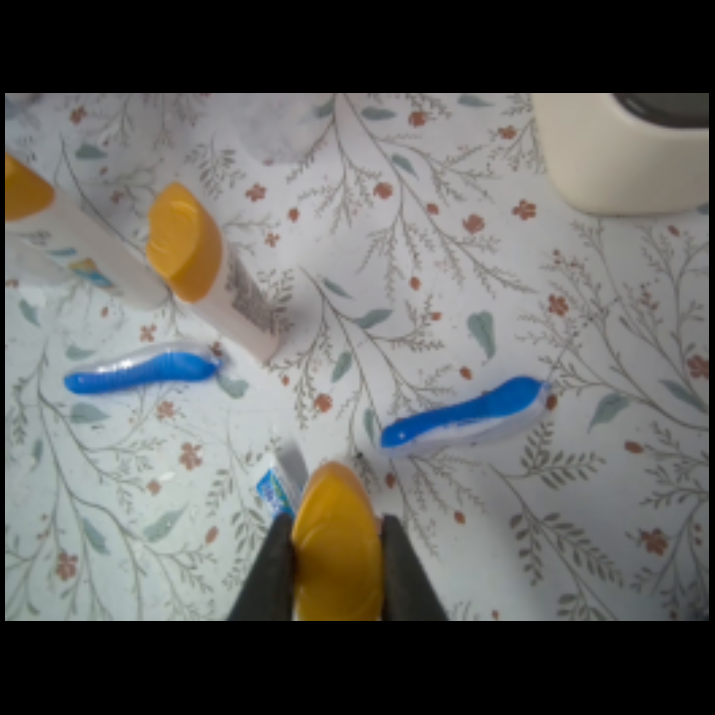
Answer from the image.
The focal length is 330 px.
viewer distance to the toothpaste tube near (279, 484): 193mm
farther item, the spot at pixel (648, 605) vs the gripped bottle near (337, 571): The spot at pixel (648, 605)
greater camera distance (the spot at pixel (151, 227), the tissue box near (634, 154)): The tissue box near (634, 154)
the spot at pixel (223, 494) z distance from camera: 208mm
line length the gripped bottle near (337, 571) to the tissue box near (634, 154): 259mm
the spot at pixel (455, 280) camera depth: 243mm
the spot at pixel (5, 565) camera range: 199mm
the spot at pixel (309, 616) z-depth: 85mm
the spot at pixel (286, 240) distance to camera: 255mm
